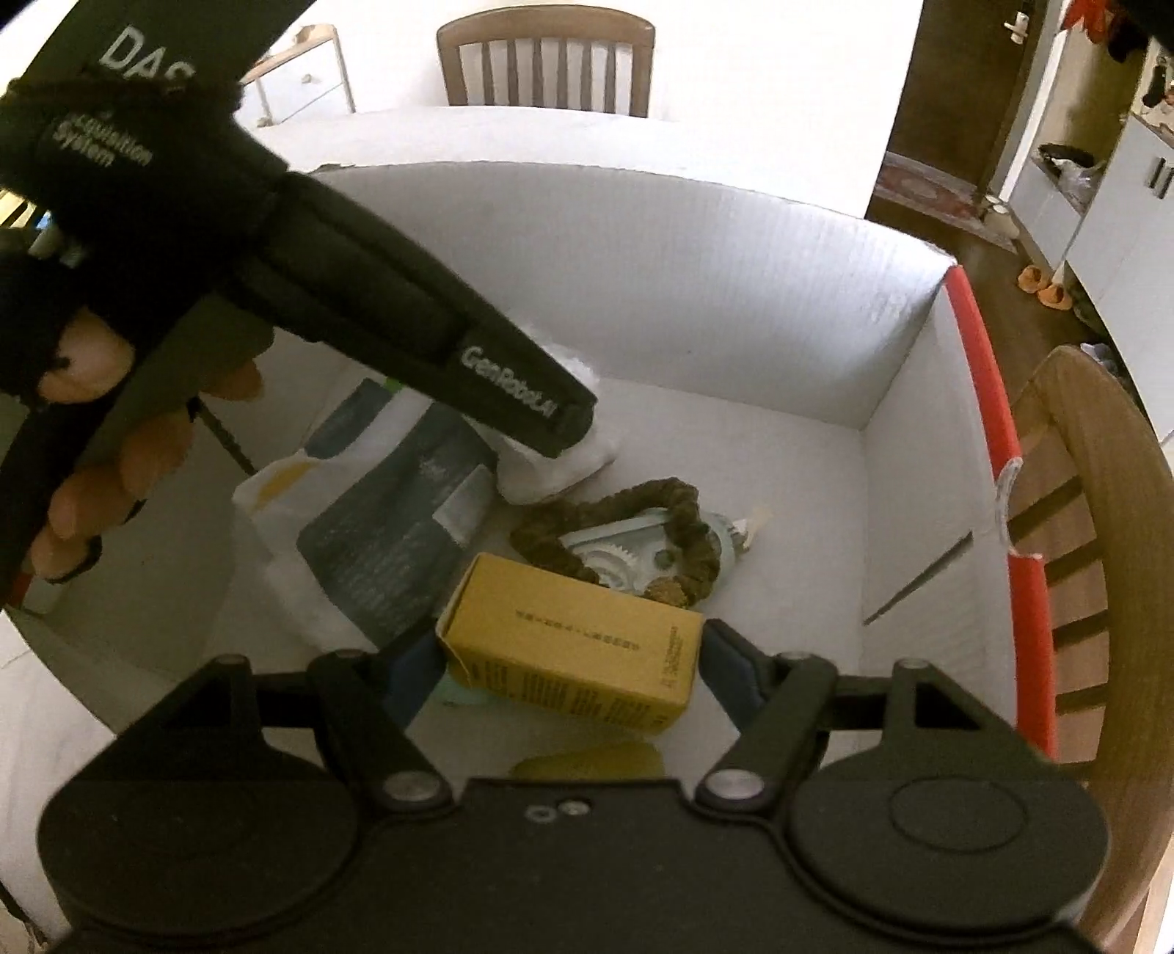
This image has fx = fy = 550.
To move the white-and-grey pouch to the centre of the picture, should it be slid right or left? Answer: right
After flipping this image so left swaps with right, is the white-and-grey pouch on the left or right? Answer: right
